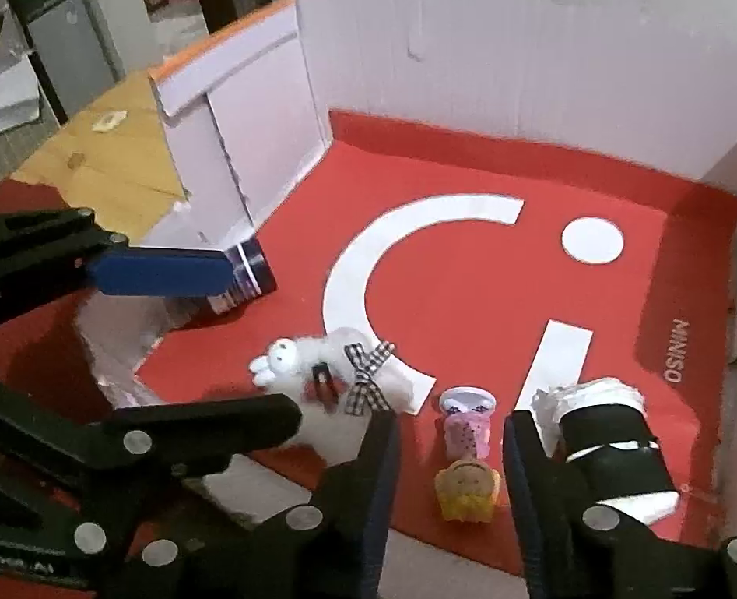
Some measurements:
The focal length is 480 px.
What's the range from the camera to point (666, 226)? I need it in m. Approx. 0.208m
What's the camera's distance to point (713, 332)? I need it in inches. Approx. 6.5in
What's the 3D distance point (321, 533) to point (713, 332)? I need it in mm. Approx. 182mm
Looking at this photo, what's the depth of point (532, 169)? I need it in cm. Approx. 24.2cm
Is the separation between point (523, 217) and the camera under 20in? Yep
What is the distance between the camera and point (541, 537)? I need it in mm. Approx. 72mm
